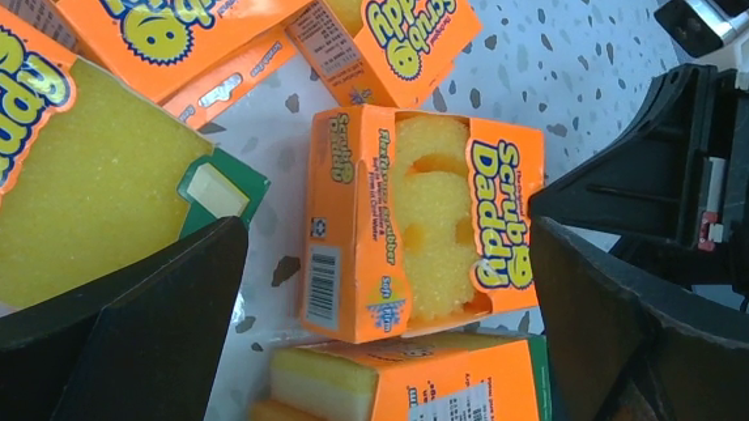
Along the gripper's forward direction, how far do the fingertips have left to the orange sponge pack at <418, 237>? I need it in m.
About 0.046 metres, forward only.

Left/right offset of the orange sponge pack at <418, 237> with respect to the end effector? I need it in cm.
Around 1.1 centimetres right.

